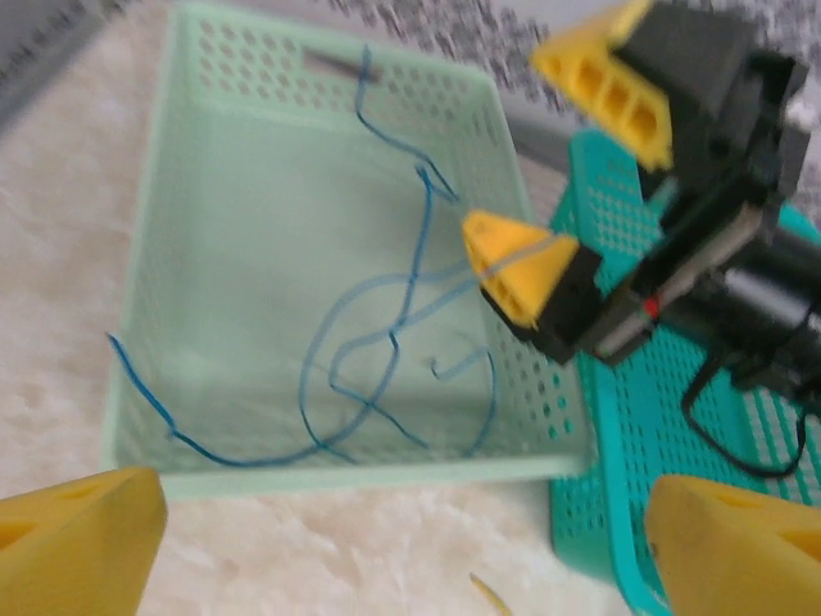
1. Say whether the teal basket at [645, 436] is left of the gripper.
no
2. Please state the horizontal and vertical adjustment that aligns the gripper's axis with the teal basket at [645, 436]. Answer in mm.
right 195 mm, then down 197 mm
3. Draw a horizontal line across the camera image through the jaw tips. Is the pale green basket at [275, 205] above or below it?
above
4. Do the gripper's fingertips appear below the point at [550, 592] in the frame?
no
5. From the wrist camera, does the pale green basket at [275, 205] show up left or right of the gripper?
left
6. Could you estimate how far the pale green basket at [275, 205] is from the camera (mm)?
about 393 mm
